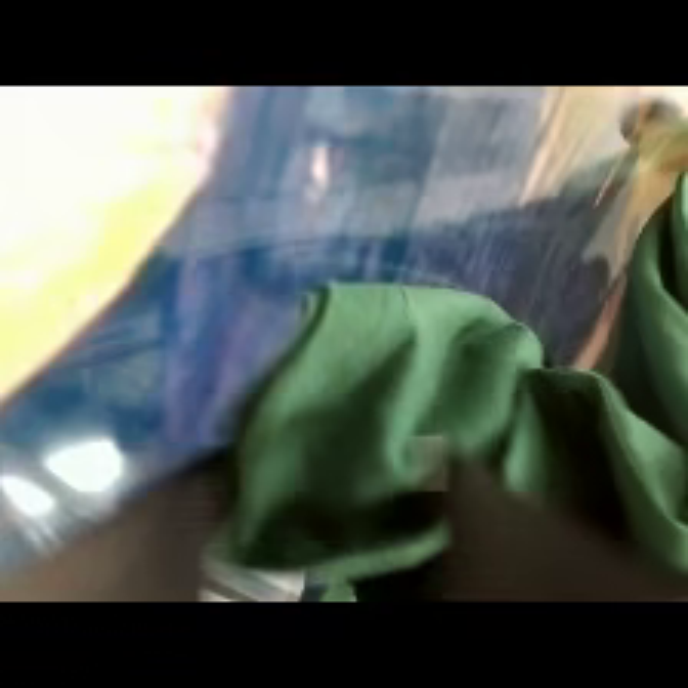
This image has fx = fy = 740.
(1) At what distance from the camera does the point at (75, 161) appear in m? Return JSON.
Solution: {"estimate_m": 0.143}
(2) For this photo, is the point at (336, 191) or the point at (158, 155) closer to the camera? Return JSON.
Solution: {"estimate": "point at (158, 155)"}
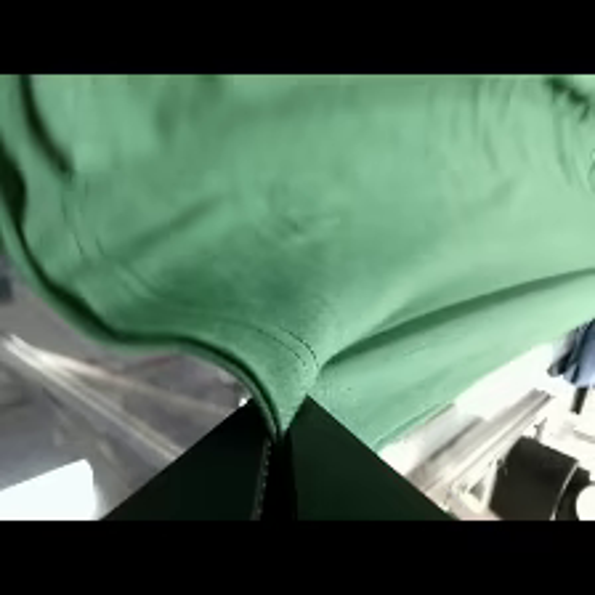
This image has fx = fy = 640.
(3) At what distance from the camera does the point at (49, 354) appear in m? Return JSON.
Solution: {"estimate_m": 0.272}
(4) For this photo, is the point at (524, 466) or the point at (25, 325) closer to the camera? Return JSON.
Solution: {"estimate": "point at (25, 325)"}
